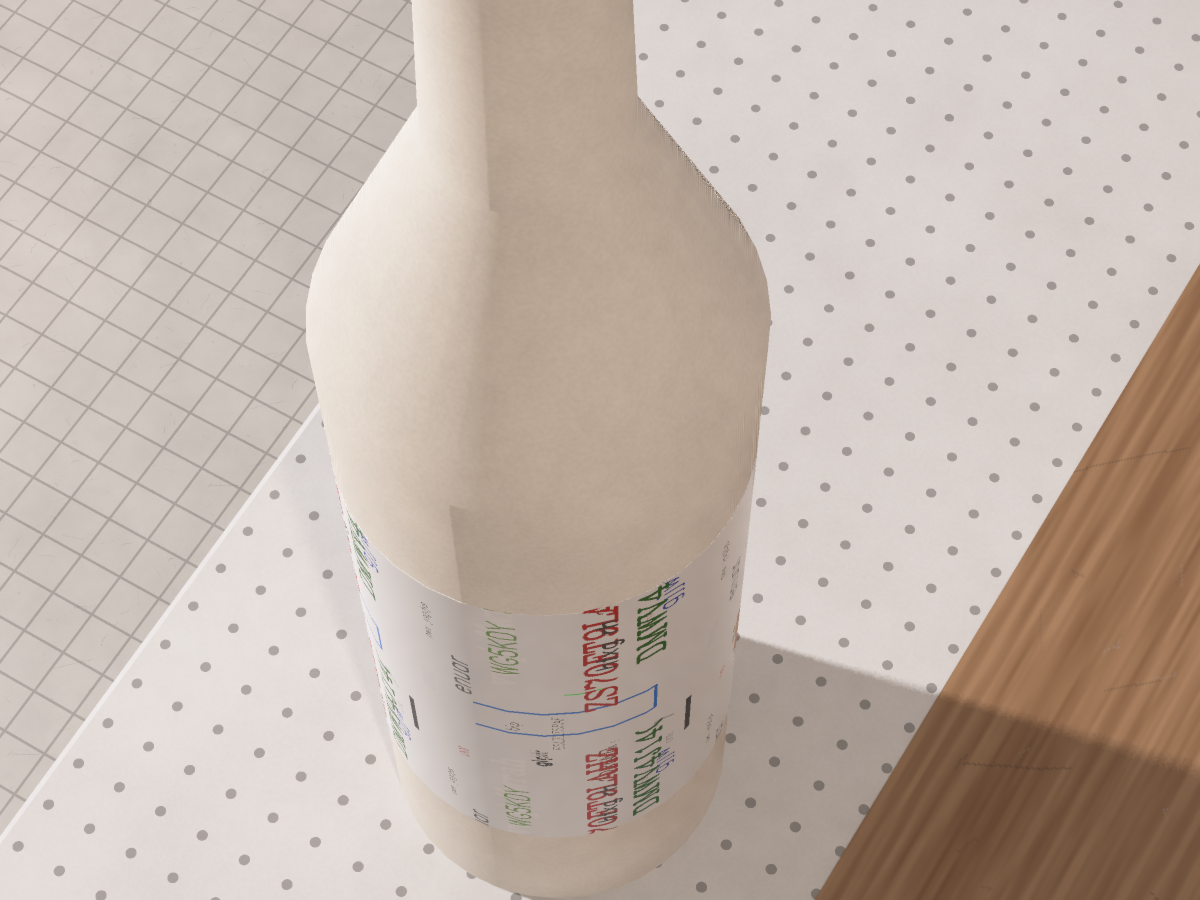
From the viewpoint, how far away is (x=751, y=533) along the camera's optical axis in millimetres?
581

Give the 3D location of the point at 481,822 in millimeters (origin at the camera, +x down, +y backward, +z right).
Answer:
(78, -504, -25)

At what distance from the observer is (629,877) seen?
0.536m

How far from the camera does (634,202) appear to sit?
347mm

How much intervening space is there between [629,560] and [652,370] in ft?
0.141

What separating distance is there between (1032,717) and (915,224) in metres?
0.139

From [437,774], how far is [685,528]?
12.1cm

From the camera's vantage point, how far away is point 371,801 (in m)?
0.548

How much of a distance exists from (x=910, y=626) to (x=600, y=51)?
10.99 inches

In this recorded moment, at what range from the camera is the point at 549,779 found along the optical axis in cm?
47.2

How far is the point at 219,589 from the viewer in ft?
1.884

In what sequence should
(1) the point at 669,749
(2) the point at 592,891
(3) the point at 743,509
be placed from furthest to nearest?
(2) the point at 592,891 → (1) the point at 669,749 → (3) the point at 743,509

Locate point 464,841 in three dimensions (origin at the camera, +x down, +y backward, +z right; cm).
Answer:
(8.5, -52.1, -2.9)

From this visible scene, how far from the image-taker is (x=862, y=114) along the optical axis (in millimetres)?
641

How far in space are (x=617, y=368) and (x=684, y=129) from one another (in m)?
0.289

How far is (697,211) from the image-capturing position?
14.39 inches

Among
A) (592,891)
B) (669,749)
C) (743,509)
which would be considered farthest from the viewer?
(592,891)

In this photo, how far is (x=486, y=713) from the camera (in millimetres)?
448

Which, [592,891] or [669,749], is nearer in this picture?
[669,749]

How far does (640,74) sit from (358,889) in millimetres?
237

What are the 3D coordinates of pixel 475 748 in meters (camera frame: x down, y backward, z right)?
(0.058, -0.466, -0.024)

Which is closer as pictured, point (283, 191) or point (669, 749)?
point (669, 749)

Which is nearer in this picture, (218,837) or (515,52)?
(515,52)
